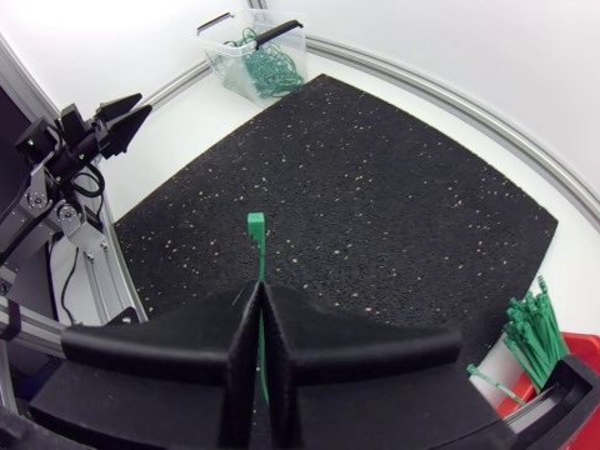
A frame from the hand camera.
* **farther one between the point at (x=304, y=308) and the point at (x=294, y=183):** the point at (x=294, y=183)
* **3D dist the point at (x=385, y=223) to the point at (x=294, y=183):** 16 centimeters
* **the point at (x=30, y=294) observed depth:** 94 centimeters
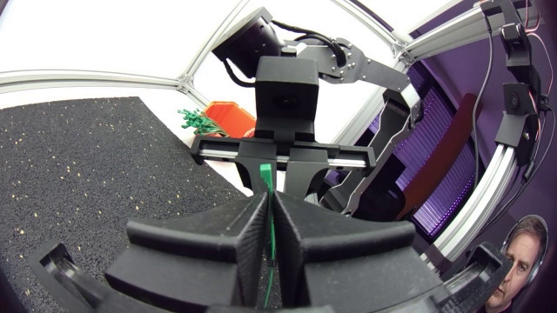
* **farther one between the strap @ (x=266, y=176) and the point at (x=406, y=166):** the point at (x=406, y=166)
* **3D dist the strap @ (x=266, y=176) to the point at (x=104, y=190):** 27 centimeters
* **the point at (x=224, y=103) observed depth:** 64 centimeters
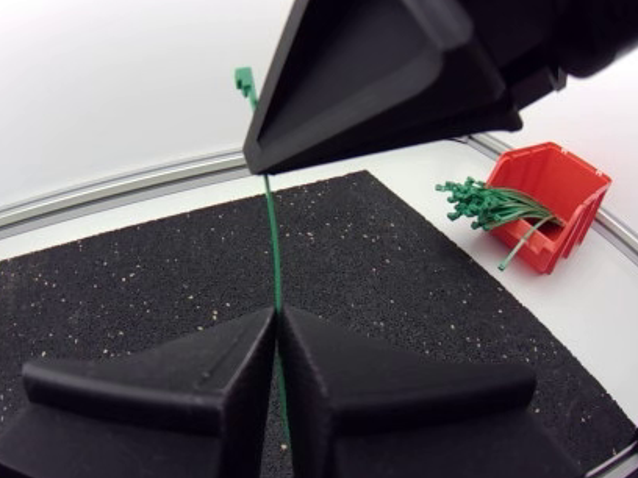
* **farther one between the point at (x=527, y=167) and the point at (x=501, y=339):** the point at (x=527, y=167)
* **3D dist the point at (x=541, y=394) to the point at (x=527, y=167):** 36 centimeters
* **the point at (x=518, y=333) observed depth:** 34 centimeters
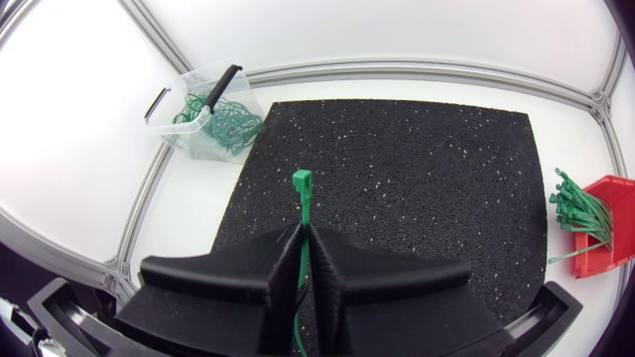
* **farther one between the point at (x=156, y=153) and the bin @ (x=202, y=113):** the point at (x=156, y=153)
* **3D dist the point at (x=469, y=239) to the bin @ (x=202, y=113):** 46 centimeters
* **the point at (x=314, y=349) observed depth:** 25 centimeters
